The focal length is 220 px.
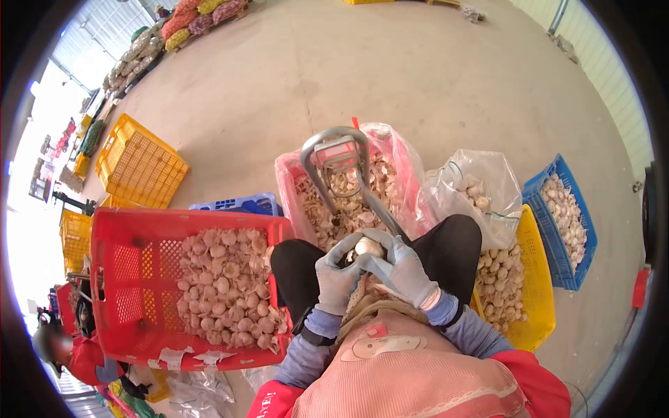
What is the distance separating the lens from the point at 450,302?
0.968 feet

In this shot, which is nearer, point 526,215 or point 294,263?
point 294,263

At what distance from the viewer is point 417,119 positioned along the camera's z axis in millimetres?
989

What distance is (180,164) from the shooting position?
99.2cm

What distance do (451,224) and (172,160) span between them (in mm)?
1290

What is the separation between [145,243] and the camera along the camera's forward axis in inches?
22.45

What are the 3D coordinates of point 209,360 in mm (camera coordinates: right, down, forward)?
(-310, 364, 380)

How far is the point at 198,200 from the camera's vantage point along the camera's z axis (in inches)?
40.40

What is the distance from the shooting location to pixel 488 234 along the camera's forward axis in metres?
0.436

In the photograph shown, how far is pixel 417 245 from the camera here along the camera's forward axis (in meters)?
0.507

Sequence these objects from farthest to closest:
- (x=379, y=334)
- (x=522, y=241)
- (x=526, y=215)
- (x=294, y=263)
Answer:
(x=522, y=241) > (x=526, y=215) > (x=294, y=263) > (x=379, y=334)

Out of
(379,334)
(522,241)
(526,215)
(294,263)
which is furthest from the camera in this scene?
(522,241)

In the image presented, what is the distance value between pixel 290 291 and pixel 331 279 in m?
0.168

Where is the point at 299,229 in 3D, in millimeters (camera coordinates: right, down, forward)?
(-98, 43, 641)

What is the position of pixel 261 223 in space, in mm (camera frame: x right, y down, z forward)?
(-202, 23, 592)

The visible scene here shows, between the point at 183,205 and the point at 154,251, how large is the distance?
1.705 ft

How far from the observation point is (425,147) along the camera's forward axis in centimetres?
96.2

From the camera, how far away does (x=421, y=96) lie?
0.998 m

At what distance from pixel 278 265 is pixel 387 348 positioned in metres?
0.313

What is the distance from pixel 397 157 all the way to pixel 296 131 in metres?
0.642

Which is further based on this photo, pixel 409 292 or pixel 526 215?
pixel 526 215

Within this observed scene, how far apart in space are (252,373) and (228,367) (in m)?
0.535
